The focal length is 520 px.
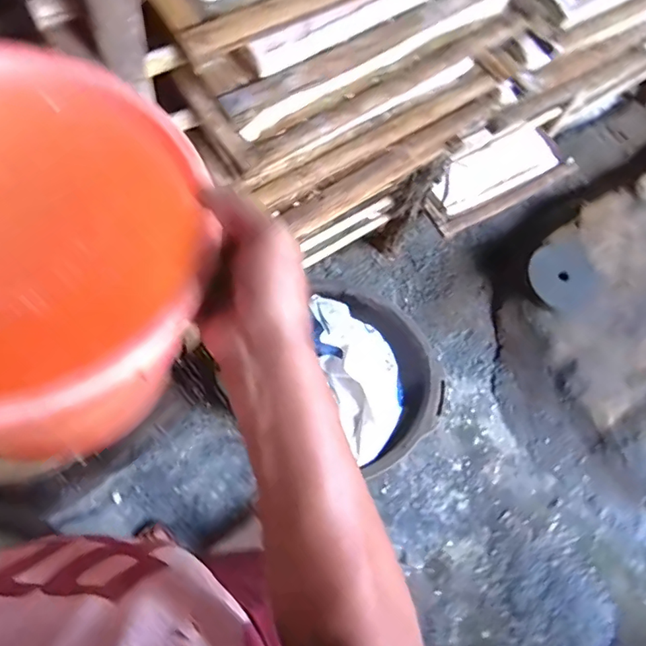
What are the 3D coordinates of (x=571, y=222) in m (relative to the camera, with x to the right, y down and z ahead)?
(0.783, -0.315, 1.636)

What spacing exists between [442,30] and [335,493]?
74.8 centimetres

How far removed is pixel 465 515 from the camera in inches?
54.53

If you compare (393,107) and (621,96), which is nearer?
(393,107)

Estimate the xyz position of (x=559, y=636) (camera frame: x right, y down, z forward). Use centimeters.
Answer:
(58.0, 77.0, 127.6)

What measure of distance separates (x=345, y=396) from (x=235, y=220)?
2.881 ft

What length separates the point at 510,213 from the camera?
173.8 centimetres

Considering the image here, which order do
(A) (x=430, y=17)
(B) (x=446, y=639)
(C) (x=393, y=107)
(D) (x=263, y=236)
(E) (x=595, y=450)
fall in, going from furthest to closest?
(E) (x=595, y=450), (B) (x=446, y=639), (C) (x=393, y=107), (A) (x=430, y=17), (D) (x=263, y=236)

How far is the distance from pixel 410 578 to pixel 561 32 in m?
1.264

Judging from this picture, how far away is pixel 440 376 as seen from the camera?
1.279m

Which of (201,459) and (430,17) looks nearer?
(430,17)

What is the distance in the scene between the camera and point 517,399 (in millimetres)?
1492

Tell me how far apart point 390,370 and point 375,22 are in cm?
70.4

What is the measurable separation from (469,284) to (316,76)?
40.66 inches

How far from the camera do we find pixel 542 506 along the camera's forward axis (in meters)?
1.402

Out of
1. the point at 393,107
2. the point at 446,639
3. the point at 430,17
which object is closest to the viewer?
the point at 430,17

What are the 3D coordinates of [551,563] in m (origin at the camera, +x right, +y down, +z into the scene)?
(0.593, 0.624, 1.350)

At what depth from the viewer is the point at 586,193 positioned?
1.745 m

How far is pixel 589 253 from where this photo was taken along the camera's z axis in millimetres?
1608

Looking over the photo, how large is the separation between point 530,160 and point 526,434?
81.2 centimetres

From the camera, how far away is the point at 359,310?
133.5cm

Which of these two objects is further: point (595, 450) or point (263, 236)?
point (595, 450)

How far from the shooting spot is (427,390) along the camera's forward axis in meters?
1.266
